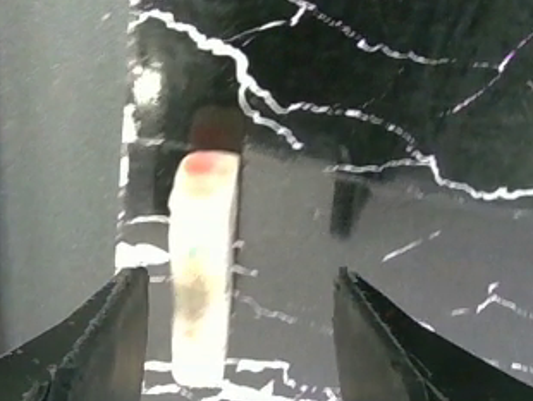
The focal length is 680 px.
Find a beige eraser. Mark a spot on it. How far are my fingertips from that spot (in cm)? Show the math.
Where the fingertips would meet: at (236, 288), depth ≈ 14.9 cm
Beige eraser: at (205, 191), depth ≈ 13.6 cm
Ahead = object depth - fingertip depth = 13.6 - 14.9 = -1.3 cm
Right of the fingertips ≈ -0.6 cm
Down from the fingertips ≈ -2.1 cm
Straight-line distance = sqrt(ahead^2 + right^2 + down^2) = sqrt((-1.3)^2 + (-0.6)^2 + (-2.1)^2) = 2.5 cm
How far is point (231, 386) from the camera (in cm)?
19.2
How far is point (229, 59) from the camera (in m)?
0.133
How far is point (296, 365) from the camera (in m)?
0.185
